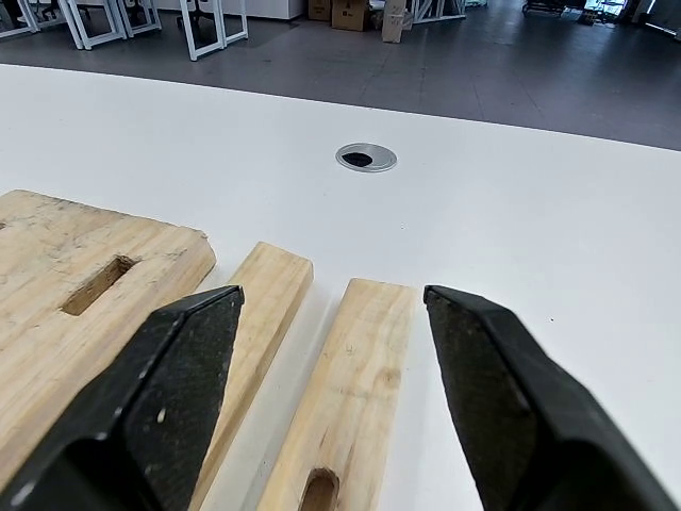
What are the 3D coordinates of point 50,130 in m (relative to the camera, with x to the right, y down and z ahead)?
(-0.297, -0.152, 0.333)

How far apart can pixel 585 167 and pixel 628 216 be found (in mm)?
81

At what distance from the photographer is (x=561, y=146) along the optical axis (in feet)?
1.160

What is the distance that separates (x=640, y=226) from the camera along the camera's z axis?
25.7 centimetres

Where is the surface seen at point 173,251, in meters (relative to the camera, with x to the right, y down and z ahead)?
(-0.088, -0.013, 0.175)

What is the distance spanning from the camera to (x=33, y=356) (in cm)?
12.8

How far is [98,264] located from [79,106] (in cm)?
33.6

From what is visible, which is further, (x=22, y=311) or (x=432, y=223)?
(x=432, y=223)

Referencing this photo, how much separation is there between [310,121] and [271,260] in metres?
0.253

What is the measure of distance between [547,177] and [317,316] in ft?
0.887

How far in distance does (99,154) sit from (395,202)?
0.276 metres

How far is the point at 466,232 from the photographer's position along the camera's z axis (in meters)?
0.242

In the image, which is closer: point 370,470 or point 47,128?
point 370,470

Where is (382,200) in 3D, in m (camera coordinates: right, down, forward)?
(0.038, -0.063, 0.269)

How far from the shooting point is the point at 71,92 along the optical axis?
408 millimetres

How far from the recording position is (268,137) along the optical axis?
33.9 cm

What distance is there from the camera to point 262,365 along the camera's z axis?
143mm

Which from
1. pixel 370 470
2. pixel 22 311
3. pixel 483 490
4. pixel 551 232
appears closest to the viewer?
pixel 483 490

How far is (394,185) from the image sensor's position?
0.286 meters

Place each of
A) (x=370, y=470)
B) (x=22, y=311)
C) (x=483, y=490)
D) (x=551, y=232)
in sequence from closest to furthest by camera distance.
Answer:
1. (x=483, y=490)
2. (x=370, y=470)
3. (x=22, y=311)
4. (x=551, y=232)

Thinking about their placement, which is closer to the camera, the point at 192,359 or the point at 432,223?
the point at 192,359

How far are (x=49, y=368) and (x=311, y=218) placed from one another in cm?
17.2

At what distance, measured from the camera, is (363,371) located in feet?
0.449
